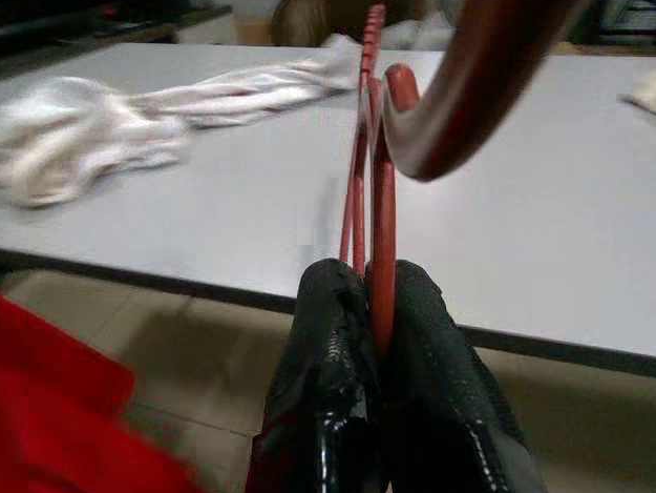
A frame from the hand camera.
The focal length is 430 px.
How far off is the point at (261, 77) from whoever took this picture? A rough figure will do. 530 mm
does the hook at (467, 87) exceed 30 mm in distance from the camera yes
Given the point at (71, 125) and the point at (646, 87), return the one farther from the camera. the point at (646, 87)
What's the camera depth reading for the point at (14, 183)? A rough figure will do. 336 mm
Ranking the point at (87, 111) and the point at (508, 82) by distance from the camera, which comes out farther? the point at (87, 111)
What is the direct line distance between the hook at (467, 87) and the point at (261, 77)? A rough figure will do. 525 mm
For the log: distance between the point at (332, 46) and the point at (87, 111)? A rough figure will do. 297 mm
